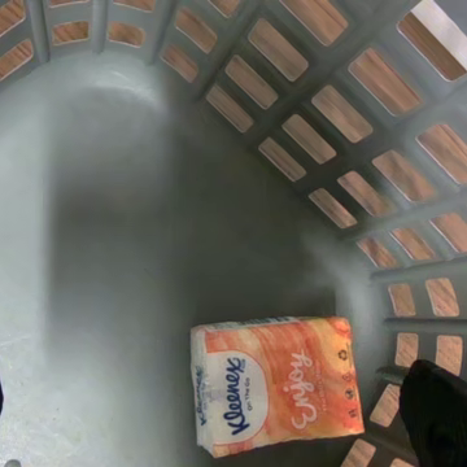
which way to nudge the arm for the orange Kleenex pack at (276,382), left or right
Right
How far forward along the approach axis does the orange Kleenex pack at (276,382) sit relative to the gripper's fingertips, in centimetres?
Approx. 6.3 centimetres
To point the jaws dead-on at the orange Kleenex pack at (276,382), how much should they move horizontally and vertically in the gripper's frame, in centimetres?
3.4 centimetres to the right, then 6.4 centimetres down
